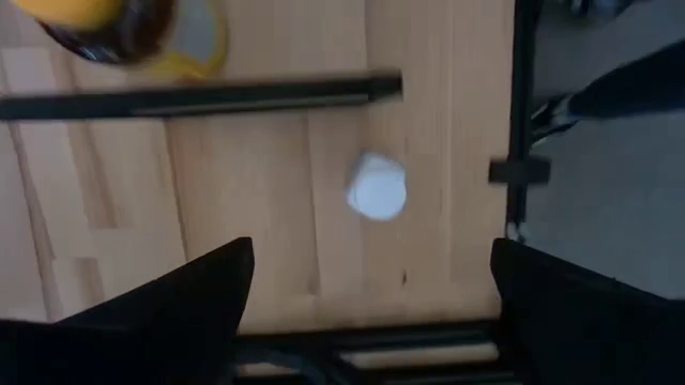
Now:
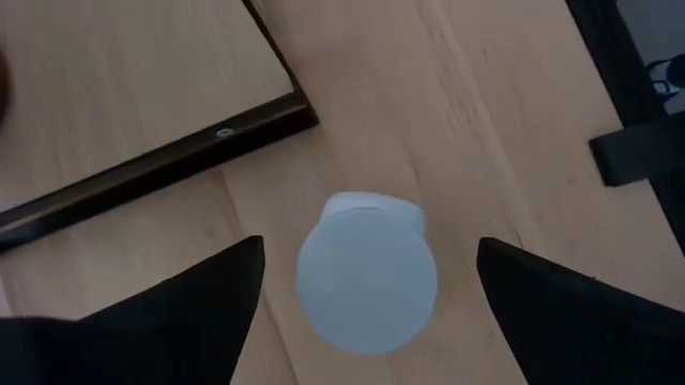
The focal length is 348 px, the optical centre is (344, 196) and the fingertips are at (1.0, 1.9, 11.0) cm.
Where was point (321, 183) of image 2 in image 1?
[358, 139]
